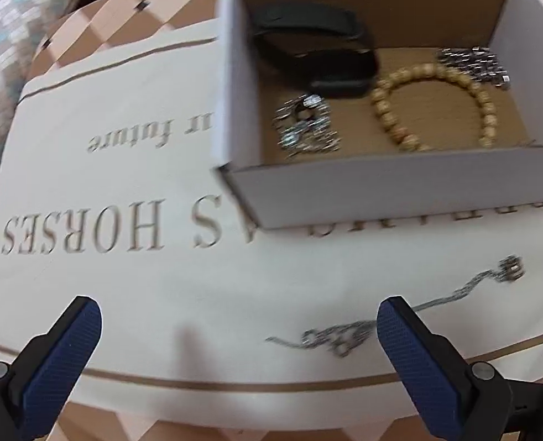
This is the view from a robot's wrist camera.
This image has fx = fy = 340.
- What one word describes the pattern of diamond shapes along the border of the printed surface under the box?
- Checkered
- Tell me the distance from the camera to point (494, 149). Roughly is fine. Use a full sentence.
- The distance between the lens and point (494, 149) is 95 millimeters.
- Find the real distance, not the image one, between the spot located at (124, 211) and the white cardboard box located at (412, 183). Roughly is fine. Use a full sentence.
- The actual distance between the spot located at (124, 211) and the white cardboard box located at (412, 183) is close to 156 millimeters.
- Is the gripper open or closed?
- Open
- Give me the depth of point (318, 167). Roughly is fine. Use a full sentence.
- Looking through the camera, point (318, 167) is about 106 millimeters away.
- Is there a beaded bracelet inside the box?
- Yes, a tan beaded one.
